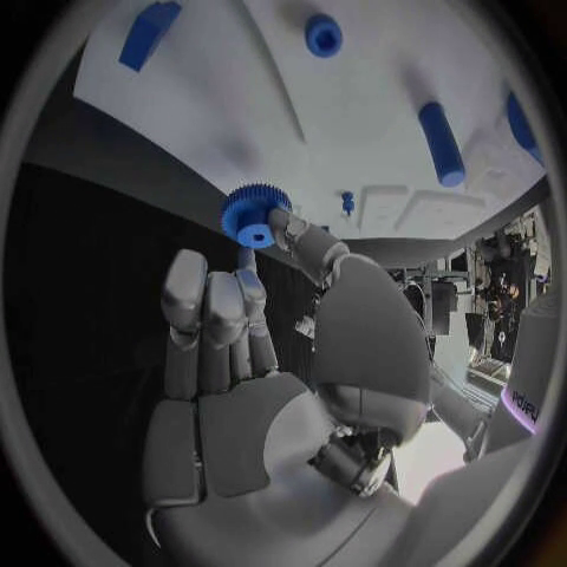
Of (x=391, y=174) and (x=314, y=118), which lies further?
(x=391, y=174)

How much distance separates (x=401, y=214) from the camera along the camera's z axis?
0.577 ft

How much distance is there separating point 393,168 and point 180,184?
235 mm

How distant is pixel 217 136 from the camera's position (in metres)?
0.100

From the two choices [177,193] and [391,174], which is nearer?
[391,174]

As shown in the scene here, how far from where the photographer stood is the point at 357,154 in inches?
4.13

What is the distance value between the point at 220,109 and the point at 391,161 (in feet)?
0.450

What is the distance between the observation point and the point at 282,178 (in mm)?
155

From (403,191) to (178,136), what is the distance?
0.220m

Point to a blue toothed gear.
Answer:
[248, 215]

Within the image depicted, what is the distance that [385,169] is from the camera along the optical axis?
0.113 m

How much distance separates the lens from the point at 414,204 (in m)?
0.148

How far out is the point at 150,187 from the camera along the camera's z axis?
15.6 centimetres

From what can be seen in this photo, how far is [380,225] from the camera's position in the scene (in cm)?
22.0

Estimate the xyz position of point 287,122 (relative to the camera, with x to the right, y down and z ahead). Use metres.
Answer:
(0.006, -0.090, 0.090)

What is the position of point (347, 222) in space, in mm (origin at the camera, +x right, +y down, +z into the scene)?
(114, -79, 242)

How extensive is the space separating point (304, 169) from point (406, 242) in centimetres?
31.4

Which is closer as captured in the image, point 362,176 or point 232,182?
point 362,176
